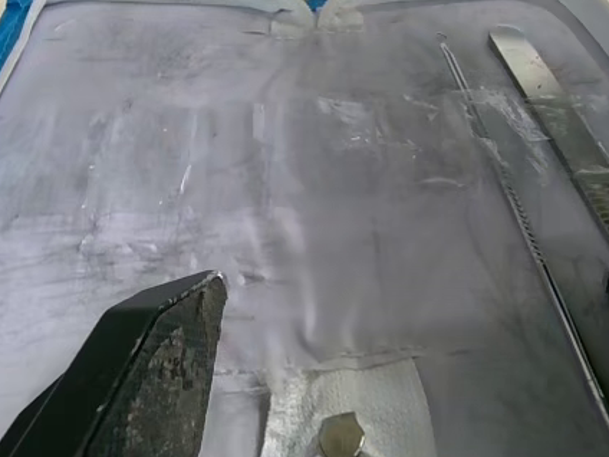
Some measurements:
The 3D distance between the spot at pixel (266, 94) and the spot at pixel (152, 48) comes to 4.2 centimeters.
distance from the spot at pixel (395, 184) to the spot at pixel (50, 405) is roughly 8.1 centimeters
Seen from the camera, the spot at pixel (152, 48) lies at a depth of 16.6 centimeters.
